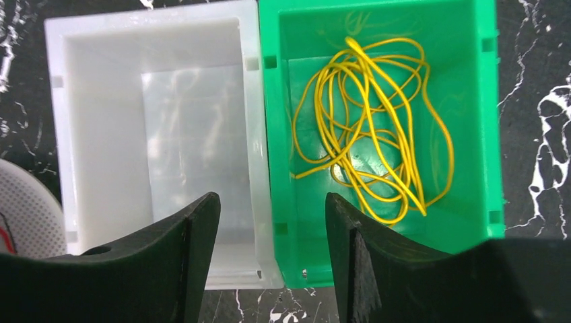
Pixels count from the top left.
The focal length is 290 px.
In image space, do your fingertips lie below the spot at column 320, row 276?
no
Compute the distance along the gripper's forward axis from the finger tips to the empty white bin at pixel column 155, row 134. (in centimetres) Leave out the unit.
9
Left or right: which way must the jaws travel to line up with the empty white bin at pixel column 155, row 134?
left
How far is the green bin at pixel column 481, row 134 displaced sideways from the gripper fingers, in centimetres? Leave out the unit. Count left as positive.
-11
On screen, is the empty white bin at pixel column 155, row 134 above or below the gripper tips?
above
